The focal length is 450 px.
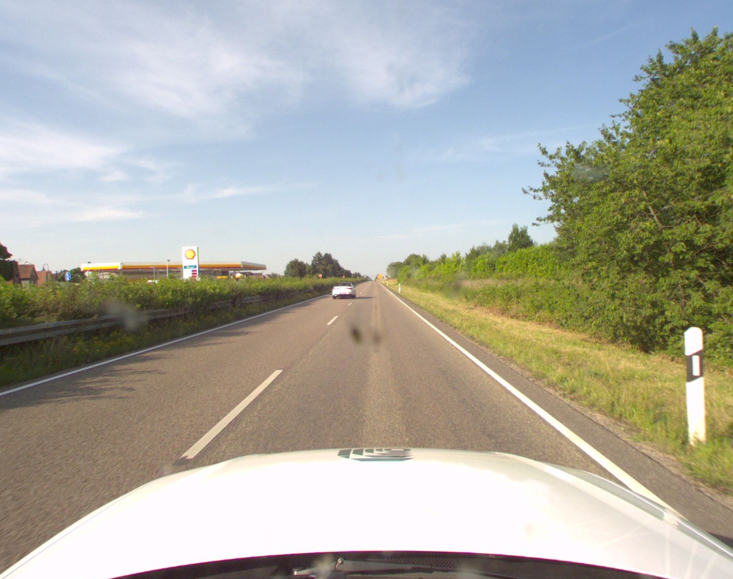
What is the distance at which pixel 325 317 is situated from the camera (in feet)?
63.0

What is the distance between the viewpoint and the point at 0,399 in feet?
20.1

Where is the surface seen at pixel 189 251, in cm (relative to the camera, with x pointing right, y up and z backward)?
(-2371, 505, -6008)

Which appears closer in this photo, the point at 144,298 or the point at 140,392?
the point at 140,392

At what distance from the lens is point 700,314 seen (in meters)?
9.95

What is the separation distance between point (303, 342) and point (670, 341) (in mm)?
8492

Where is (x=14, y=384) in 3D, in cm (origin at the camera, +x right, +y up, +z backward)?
(-553, -147, -710)

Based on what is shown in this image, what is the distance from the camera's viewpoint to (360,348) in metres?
10.4

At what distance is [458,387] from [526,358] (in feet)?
8.26

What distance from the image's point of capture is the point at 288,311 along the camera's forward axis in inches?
928

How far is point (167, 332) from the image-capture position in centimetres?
1284

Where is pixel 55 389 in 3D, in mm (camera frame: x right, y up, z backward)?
(-4594, -1451, -6666)

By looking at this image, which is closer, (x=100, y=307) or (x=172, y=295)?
(x=100, y=307)

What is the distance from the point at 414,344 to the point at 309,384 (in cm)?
453

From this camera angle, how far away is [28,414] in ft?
17.7

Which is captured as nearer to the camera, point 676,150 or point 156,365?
point 156,365

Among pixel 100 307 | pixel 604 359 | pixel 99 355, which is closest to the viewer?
pixel 604 359

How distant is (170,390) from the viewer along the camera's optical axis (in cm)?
650

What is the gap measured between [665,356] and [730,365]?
179 centimetres

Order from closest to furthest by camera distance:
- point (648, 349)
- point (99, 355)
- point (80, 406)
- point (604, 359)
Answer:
point (80, 406) → point (604, 359) → point (99, 355) → point (648, 349)

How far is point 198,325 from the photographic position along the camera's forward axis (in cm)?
1480

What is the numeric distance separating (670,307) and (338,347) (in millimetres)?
7152

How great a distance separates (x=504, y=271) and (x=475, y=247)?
13.8 meters
